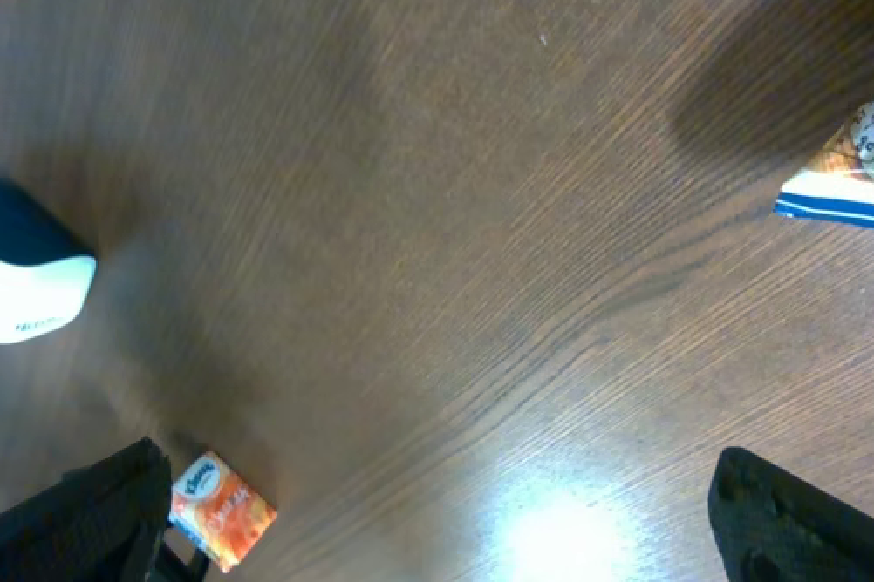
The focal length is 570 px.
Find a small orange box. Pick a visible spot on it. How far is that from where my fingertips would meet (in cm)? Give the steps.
Where the fingertips would meet: at (436, 474), depth: about 9.5 cm
Small orange box: at (224, 514), depth: about 43.1 cm
Forward = object depth - fingertip depth = 43.1 - 9.5 = 33.6 cm
Right of the fingertips: about -16.4 cm
Down from the fingertips: about 15.6 cm
Distance = sqrt(forward^2 + right^2 + down^2) = sqrt(33.6^2 + (-16.4)^2 + 15.6^2) = 40.5 cm
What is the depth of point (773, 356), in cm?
25.0
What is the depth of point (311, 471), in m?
0.414
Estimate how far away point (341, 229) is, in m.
0.313
